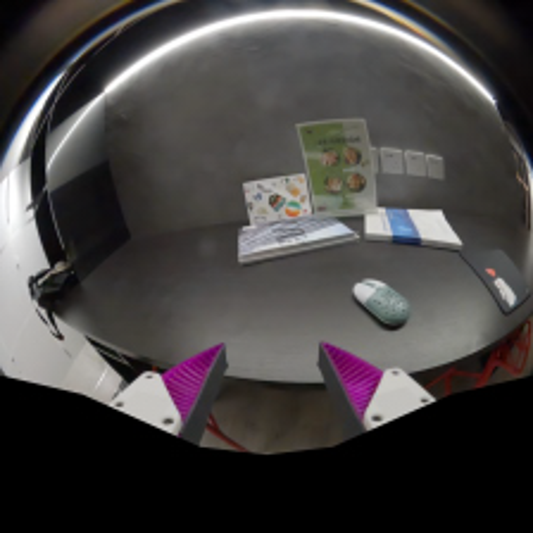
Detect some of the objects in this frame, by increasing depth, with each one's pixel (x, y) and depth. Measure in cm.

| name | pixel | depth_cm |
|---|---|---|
| computer mouse | [379, 298] | 27.4 |
| white paper stack | [429, 227] | 46.3 |
| white wall socket | [415, 162] | 53.0 |
| white wall socket | [391, 160] | 55.4 |
| green brochure | [341, 177] | 57.4 |
| white patterned card | [267, 201] | 66.4 |

